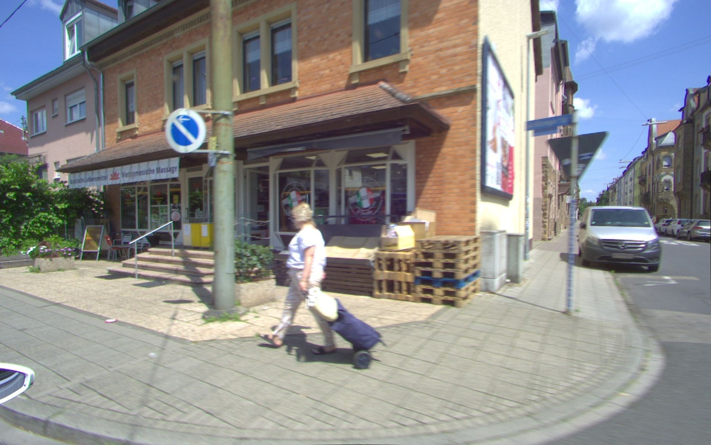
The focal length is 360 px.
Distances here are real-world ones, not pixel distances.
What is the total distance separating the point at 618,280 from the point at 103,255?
1712 centimetres

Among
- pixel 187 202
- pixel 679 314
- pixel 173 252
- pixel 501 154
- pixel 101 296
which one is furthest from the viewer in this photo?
pixel 187 202

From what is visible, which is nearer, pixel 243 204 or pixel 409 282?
pixel 409 282

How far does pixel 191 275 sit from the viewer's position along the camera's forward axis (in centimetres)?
836

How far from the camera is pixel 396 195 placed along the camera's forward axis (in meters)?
10.3

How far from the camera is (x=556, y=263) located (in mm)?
11680

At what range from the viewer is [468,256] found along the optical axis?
240 inches

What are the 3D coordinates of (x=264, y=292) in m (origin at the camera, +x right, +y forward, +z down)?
(-1.54, 6.11, 1.02)

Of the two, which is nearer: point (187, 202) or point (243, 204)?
point (243, 204)

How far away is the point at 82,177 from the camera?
12258 mm

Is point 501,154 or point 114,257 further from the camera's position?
point 114,257

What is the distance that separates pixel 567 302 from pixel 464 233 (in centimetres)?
209

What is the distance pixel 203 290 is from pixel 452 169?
554 centimetres

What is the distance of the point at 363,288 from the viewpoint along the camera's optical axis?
722 centimetres

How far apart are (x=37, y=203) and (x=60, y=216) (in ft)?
2.40

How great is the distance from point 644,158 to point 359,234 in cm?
8858

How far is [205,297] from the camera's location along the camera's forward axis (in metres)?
6.81

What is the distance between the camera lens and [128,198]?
1402cm

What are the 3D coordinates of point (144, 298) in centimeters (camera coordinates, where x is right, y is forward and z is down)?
(-388, 666, 122)

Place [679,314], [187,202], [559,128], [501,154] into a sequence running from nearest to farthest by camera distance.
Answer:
1. [559,128]
2. [679,314]
3. [501,154]
4. [187,202]

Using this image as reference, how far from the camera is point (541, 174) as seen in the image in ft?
72.6

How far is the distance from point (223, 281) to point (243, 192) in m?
5.43

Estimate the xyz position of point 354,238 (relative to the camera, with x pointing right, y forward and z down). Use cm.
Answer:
(-4, 721, 18)
